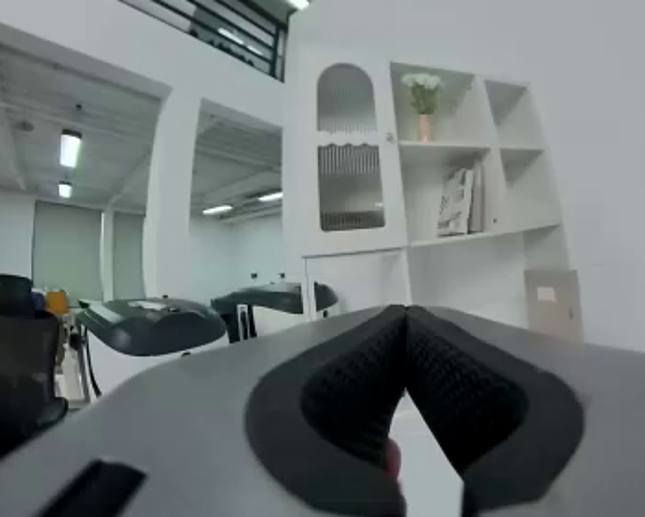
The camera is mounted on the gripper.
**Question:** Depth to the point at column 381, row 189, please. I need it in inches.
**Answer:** 30.3 in

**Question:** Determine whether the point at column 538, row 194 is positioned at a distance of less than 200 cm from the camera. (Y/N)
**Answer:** Y

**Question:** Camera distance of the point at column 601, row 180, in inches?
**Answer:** 30.7 in

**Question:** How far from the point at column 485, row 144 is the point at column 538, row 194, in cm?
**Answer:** 37.3 cm

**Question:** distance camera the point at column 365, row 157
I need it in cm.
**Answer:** 76.3 cm

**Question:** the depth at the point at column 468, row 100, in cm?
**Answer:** 88.7 cm

